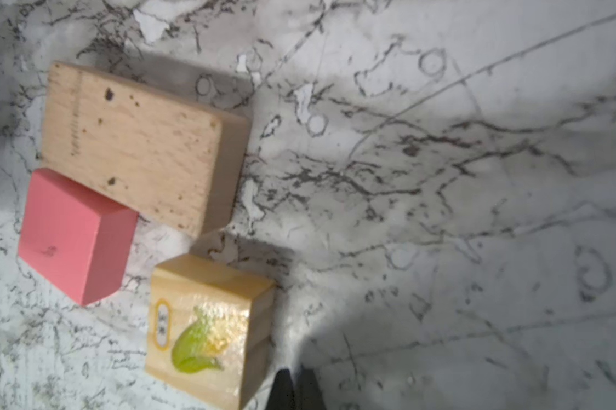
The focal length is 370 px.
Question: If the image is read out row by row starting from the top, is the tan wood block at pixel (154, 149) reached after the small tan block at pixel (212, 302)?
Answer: No

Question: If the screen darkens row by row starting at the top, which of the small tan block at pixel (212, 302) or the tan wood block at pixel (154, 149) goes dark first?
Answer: The tan wood block

